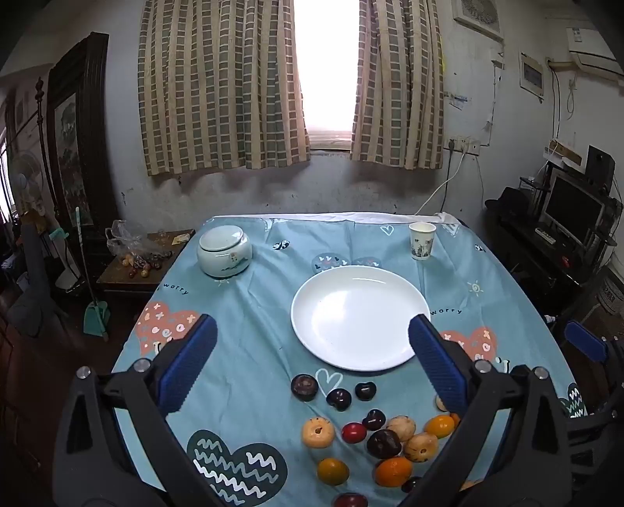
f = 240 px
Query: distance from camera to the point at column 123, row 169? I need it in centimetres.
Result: 109.5 centimetres.
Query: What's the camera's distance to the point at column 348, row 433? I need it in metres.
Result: 0.239 metres.
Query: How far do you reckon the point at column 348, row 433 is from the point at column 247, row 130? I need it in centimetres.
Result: 103.8 centimetres.
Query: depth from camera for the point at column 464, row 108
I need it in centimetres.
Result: 92.2 centimetres.
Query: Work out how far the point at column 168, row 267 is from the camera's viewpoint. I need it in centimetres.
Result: 99.4 centimetres.
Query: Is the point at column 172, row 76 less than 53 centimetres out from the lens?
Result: No.
